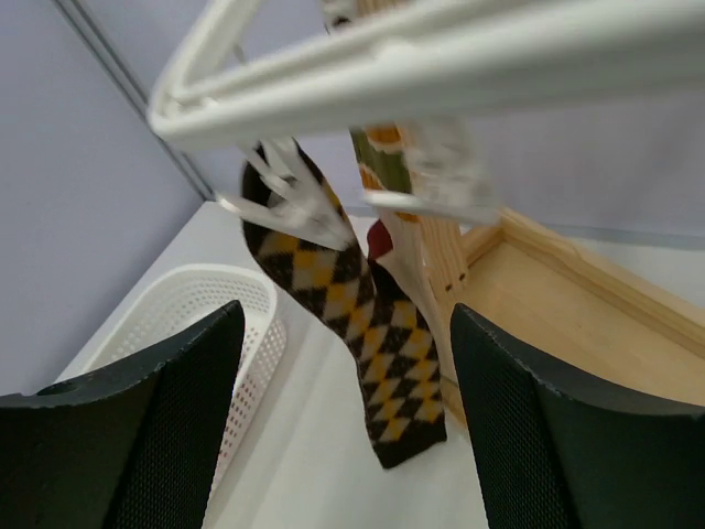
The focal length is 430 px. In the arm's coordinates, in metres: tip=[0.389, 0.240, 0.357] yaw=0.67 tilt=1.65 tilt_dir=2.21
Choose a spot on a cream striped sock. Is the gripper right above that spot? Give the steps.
Cream striped sock: at (445, 255)
Going straight down, the gripper lands: below the image
Offset right in the image: about 0.031 m
Offset up in the image: about 0.252 m
Image right, in the arm's axes = (cos(yaw), sin(yaw)) = (cos(0.67), sin(0.67)) = (0.784, 0.621)
Image up, in the arm's axes = (-sin(yaw), cos(yaw)) = (-0.621, 0.784)
Move = offset right * image right + offset up * image up = 0.031 * (0.784, 0.621) + 0.252 * (-0.621, 0.784) = (-0.132, 0.217) m
Goal = tip + move = (0.389, 0.240) + (-0.132, 0.217) = (0.257, 0.457) m
Length of the move = sqrt((-0.132)^2 + 0.217^2) = 0.254 m
Lined up (within 0.02 m)? 0.254 >= 0.02, so no
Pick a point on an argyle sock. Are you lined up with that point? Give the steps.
Argyle sock: at (364, 331)
Going straight down, the gripper lands: below the image
Offset right in the image: about -0.028 m
Offset up in the image: about 0.077 m
Image right, in the arm's axes = (cos(yaw), sin(yaw)) = (cos(0.67), sin(0.67)) = (0.784, 0.621)
Image up, in the arm's axes = (-sin(yaw), cos(yaw)) = (-0.621, 0.784)
Move = offset right * image right + offset up * image up = -0.028 * (0.784, 0.621) + 0.077 * (-0.621, 0.784) = (-0.070, 0.043) m
Goal = tip + move = (0.389, 0.240) + (-0.070, 0.043) = (0.319, 0.283) m
Length of the move = sqrt((-0.070)^2 + 0.043^2) = 0.082 m
Lined up (within 0.02 m)? 0.082 >= 0.02, so no
